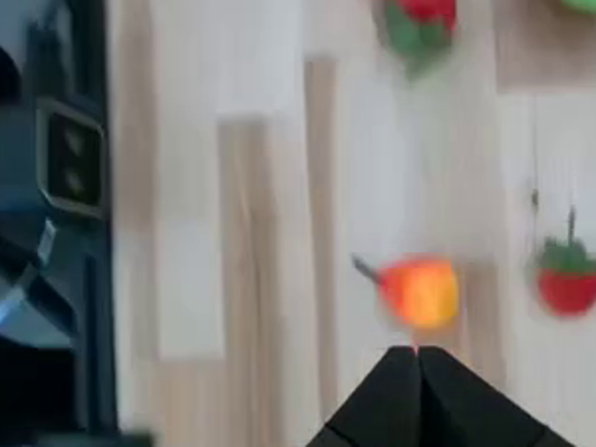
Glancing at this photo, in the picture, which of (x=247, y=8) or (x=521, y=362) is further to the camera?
(x=247, y=8)

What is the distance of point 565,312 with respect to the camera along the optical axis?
25.8 cm

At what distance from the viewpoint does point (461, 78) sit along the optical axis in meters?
0.288

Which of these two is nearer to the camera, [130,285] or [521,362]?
[521,362]

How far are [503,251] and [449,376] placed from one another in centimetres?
19.9

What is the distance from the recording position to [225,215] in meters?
0.306

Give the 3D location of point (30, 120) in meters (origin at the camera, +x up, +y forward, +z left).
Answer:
(0.041, 0.274, 0.107)

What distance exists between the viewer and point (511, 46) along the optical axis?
0.934 feet

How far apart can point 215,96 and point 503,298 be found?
163 mm

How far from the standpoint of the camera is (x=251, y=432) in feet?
0.955

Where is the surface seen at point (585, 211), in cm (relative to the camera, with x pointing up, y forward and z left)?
(0.5, 26.8, -12.4)

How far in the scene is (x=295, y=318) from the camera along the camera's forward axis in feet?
0.960

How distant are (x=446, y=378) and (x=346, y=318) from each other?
20.2 cm

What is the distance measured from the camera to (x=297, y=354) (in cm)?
29.0

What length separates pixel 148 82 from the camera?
32.4cm

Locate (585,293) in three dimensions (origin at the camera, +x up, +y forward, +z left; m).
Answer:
(-0.028, 0.251, -0.117)

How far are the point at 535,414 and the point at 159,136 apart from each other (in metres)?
0.214

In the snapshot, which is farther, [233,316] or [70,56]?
[70,56]

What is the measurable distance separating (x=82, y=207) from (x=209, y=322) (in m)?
0.076

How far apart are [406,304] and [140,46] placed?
7.19 inches

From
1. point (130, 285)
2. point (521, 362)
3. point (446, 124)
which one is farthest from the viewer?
point (130, 285)

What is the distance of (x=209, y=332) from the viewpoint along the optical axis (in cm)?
30.1

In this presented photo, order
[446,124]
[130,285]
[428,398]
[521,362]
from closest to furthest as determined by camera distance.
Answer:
1. [428,398]
2. [521,362]
3. [446,124]
4. [130,285]
